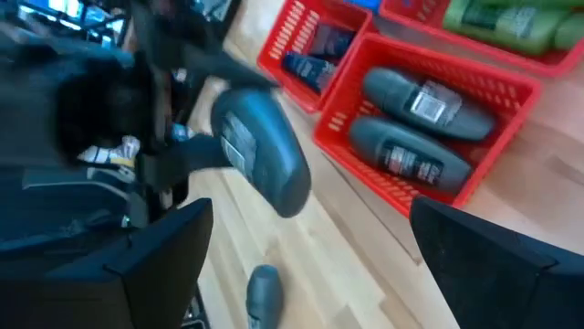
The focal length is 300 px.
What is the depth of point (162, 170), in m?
0.20
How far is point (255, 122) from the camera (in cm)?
14.9
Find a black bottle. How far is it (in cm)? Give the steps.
Position in the image: (412, 99)
Endpoints: (365, 78), (489, 132)
Size in pixels = √((489 − 365)² + (132 − 78)²) = 135 px
Physical size ≈ 10.9 cm
Depth = focal length × physical size ÷ size in pixels = 300 × 10.9 ÷ 135 = 24.2 cm
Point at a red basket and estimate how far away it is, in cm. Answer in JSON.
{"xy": [507, 91], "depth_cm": 19.3}
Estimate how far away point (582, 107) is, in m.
0.19
